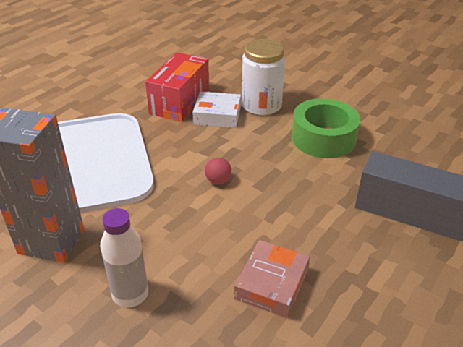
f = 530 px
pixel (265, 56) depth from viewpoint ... 91.9 centimeters
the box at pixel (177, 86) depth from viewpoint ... 94.2 centimeters
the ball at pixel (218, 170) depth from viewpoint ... 81.9 centimeters
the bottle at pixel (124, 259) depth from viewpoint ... 61.0 centimeters
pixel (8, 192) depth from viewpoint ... 65.2 centimeters
